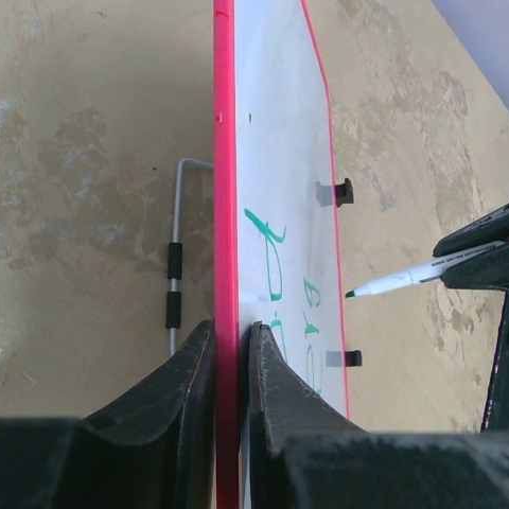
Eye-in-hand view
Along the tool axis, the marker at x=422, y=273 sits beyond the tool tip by 61 millimeters.
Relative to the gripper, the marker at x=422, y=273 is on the right.
